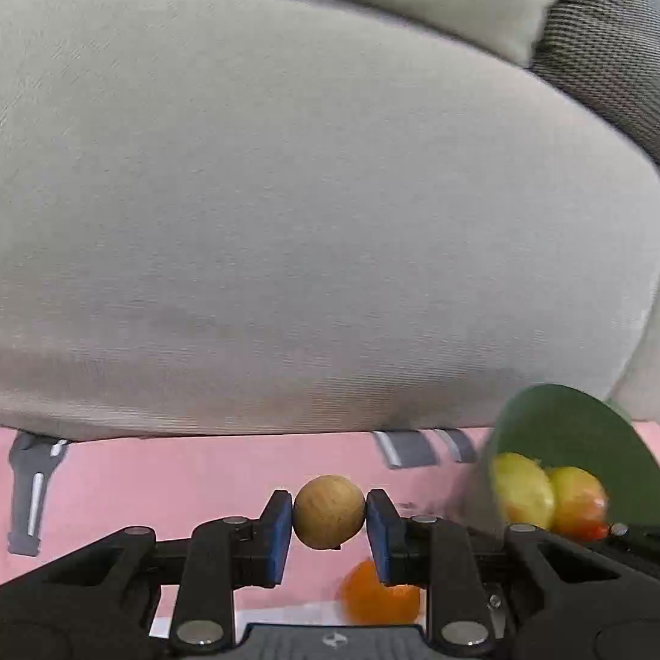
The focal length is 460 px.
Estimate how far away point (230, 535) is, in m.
0.100
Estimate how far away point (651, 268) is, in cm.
39.9
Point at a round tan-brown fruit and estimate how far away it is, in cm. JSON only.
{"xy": [330, 512], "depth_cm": 13.3}
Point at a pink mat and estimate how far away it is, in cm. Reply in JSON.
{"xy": [151, 486], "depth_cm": 27.1}
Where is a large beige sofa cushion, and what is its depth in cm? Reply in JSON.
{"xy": [272, 203], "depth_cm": 24.9}
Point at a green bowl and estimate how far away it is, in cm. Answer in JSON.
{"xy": [586, 438], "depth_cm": 37.5}
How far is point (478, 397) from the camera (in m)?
0.399
